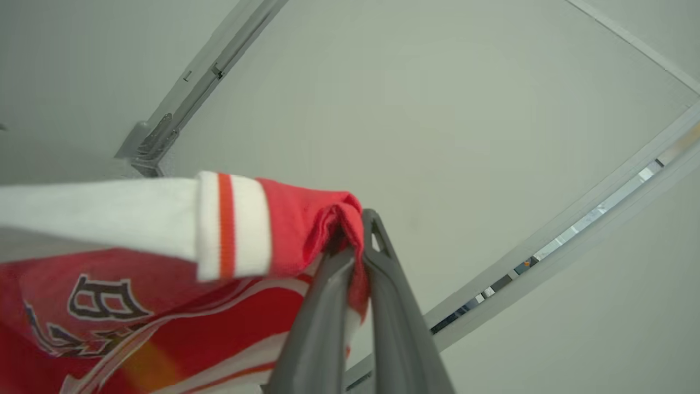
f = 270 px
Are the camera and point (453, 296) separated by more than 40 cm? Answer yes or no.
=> yes
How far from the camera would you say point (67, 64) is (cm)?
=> 61.2 cm
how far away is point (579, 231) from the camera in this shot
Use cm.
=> 49.5 cm
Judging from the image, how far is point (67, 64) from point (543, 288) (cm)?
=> 118.8 cm
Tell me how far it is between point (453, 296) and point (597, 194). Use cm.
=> 36.3 cm
